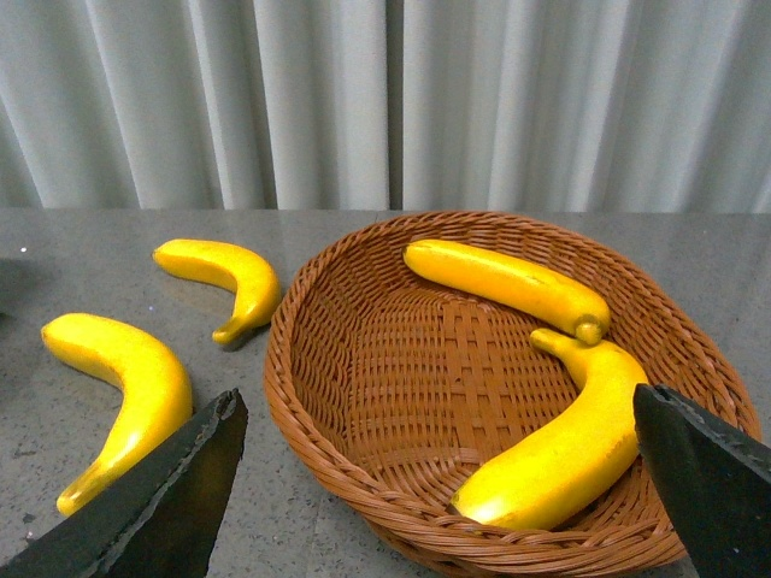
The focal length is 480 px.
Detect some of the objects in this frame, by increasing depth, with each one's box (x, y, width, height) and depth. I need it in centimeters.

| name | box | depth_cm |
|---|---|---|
| yellow banana | [449, 329, 198, 201] | 21.7 |
| yellow banana | [41, 313, 152, 204] | 29.4 |
| brown wicker basket | [264, 212, 496, 365] | 32.8 |
| yellow banana | [404, 240, 207, 104] | 36.2 |
| yellow banana | [153, 238, 128, 106] | 40.8 |

